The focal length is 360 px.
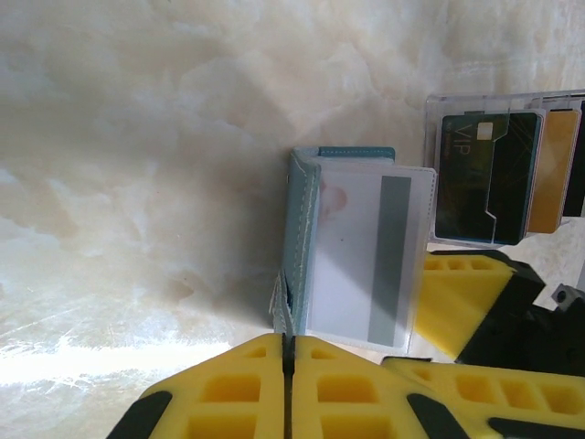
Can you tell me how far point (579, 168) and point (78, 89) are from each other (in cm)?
30.9

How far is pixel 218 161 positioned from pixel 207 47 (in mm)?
46

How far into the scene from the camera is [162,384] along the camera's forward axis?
0.07 metres

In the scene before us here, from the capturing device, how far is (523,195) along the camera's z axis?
234 millimetres

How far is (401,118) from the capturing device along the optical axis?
0.23 metres

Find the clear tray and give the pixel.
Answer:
(484,99)

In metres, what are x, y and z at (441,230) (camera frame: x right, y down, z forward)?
(0.114, 0.005, 0.265)

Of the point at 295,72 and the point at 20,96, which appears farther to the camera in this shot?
the point at 295,72

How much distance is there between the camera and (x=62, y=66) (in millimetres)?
117

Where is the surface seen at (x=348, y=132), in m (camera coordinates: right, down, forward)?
(0.035, -0.051, 0.203)

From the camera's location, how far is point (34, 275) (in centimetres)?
12.4

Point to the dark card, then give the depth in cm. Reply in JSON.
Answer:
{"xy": [480, 178], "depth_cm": 24.1}

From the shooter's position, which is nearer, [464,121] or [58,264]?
[58,264]

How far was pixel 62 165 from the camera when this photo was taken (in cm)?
12.3

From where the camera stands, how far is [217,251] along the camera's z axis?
0.549 ft

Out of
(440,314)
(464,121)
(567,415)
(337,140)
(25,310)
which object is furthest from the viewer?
(464,121)

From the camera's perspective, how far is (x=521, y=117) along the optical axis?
0.22m

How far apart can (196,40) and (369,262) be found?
119mm

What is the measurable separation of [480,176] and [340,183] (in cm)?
13.4
